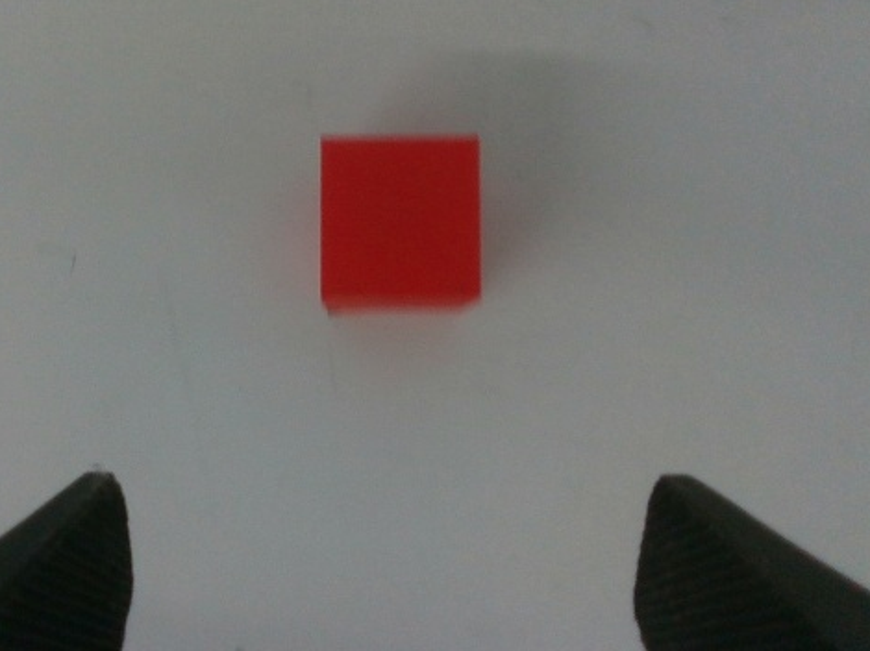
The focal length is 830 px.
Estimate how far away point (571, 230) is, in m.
0.306
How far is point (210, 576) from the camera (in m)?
0.300
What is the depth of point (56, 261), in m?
0.310
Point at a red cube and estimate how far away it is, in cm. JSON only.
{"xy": [400, 182], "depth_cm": 25.3}
